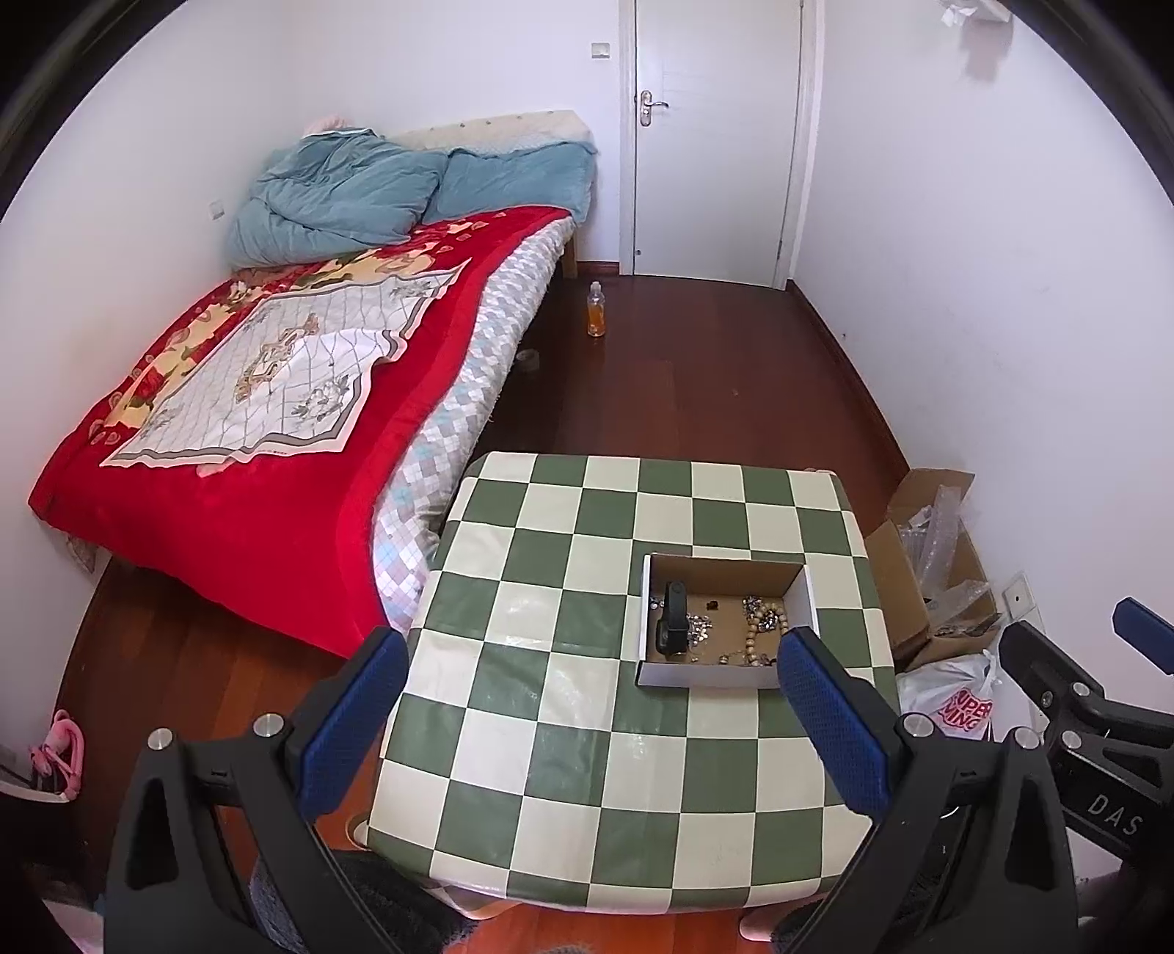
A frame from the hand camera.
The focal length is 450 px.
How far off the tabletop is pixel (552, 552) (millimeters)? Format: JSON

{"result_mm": 0}

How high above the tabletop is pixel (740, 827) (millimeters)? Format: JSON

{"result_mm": 0}

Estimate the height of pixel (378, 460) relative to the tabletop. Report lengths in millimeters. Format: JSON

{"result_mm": 52}

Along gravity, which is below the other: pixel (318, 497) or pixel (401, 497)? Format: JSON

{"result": "pixel (401, 497)"}

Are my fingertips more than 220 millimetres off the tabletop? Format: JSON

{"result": true}

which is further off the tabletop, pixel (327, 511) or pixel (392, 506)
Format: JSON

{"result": "pixel (327, 511)"}

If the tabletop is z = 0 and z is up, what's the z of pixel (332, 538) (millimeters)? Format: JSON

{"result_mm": 33}

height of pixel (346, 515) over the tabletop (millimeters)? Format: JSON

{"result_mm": 49}

